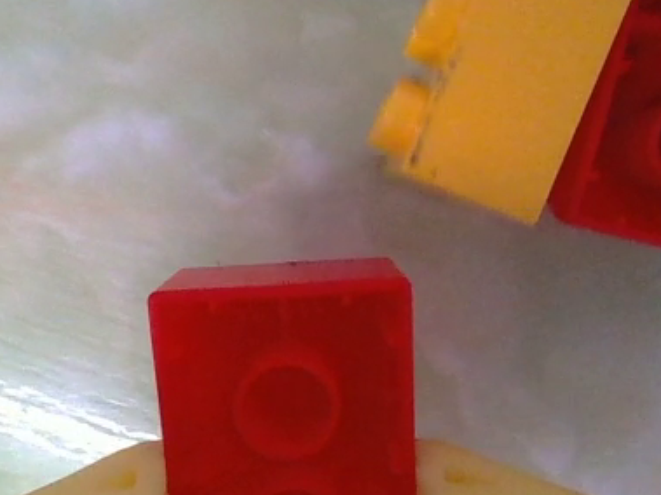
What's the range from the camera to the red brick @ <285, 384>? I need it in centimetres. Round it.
7 cm.
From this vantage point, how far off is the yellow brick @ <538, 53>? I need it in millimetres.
89 mm.
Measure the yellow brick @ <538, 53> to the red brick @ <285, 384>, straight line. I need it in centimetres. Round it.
5 cm.
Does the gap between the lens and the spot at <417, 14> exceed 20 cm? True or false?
False.
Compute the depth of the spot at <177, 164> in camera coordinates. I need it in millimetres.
121 mm.
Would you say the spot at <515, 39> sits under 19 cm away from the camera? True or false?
True.
